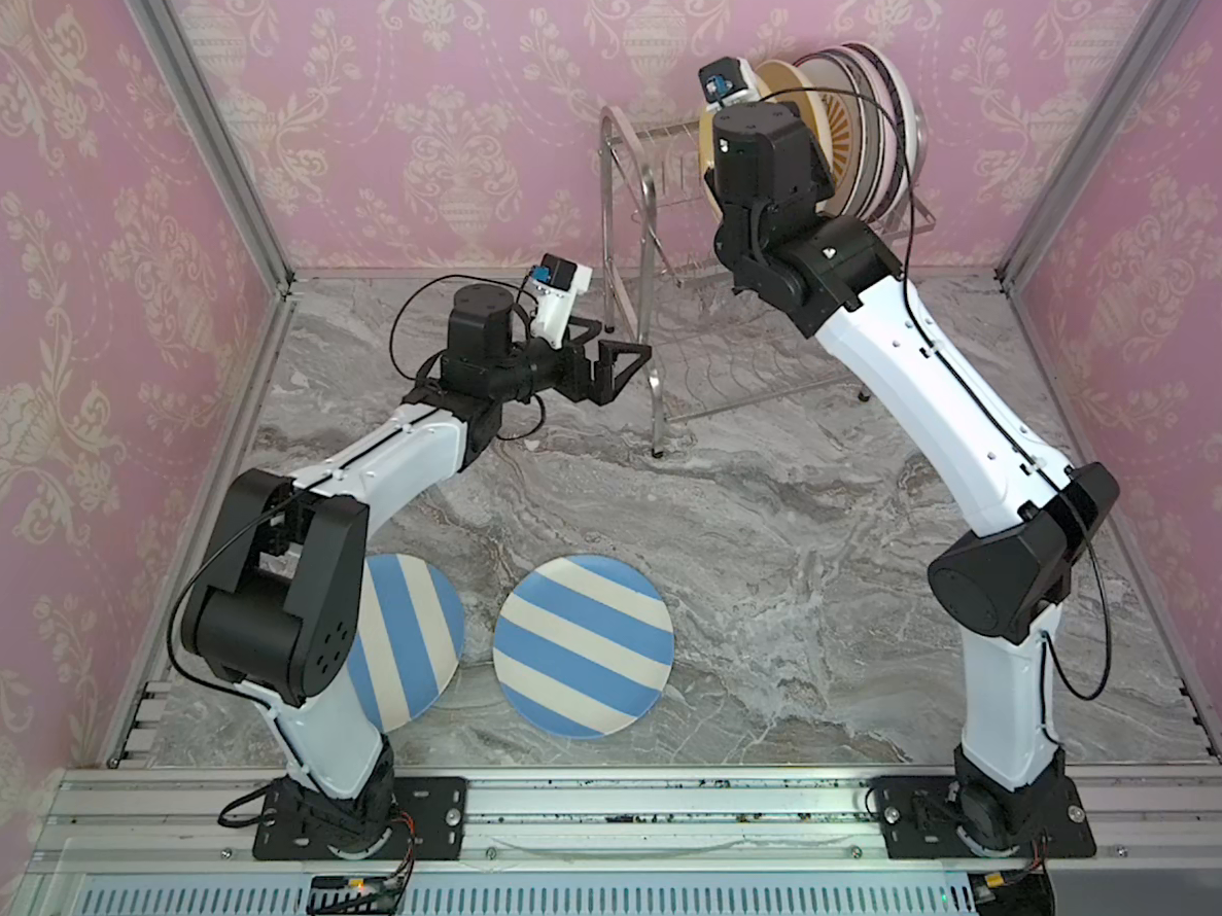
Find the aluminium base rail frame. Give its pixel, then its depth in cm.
(623, 851), 74.3 cm
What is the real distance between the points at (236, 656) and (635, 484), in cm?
58.5
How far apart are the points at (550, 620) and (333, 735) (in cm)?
32.5
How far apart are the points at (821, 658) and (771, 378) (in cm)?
39.3
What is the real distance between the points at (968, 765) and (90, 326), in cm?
97.4
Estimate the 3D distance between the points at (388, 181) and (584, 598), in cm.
66.2
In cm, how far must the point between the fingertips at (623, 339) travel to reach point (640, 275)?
7.7
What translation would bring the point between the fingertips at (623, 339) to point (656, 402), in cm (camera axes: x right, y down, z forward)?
4.2, 7.8, 6.5
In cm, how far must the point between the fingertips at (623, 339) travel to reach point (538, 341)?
11.6
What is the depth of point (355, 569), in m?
0.512
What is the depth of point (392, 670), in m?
0.846
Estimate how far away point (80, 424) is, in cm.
81.6
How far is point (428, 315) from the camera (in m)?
1.193
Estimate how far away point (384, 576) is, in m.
0.916
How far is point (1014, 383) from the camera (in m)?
1.101
